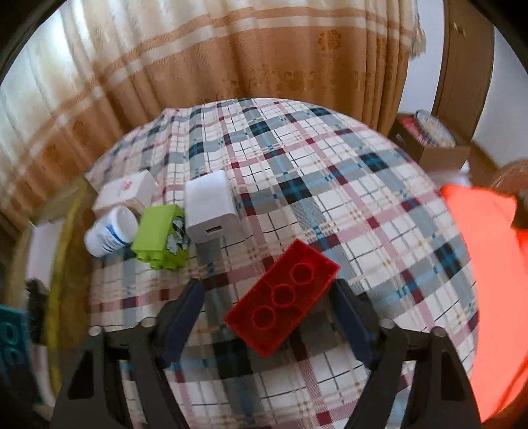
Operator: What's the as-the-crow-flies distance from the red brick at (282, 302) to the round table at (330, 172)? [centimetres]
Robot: 12cm
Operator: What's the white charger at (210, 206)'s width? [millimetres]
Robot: 38mm
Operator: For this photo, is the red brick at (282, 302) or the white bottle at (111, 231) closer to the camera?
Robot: the red brick
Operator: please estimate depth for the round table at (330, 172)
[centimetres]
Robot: 17cm
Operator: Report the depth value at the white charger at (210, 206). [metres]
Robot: 0.14m
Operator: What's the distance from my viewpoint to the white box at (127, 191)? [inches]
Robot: 7in
